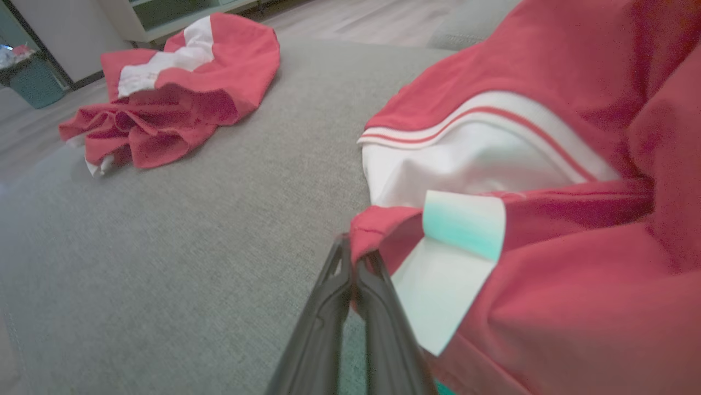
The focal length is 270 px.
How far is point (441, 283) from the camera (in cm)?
9.0
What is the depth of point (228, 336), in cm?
12.3
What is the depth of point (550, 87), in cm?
11.3
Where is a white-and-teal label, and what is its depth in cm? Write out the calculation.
Pixel: (460, 241)
Edge pixels: (411, 253), (483, 283)
Size in the image = √((483 − 411)² + (283 − 253)²) = 78 px
Real size ≈ 2.5 cm
Depth = focal length × real size / size in the image = 270 × 2.5 / 78 = 8.7 cm
